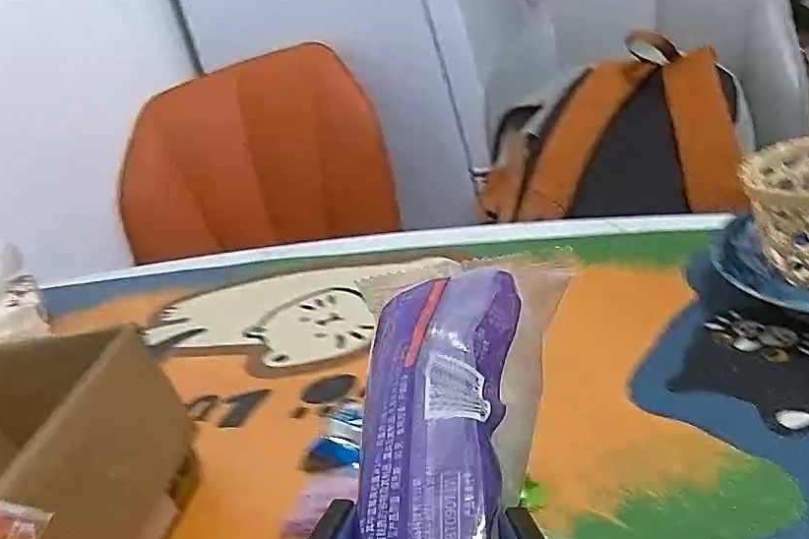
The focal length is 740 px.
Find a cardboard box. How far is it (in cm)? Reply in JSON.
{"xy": [74, 429], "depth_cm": 30.9}
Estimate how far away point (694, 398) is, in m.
0.359
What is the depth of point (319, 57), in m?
1.162
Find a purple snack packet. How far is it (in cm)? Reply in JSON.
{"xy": [441, 344], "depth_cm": 15.5}
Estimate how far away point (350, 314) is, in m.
0.552
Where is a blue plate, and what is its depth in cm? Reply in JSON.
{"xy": [741, 265], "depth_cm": 39.9}
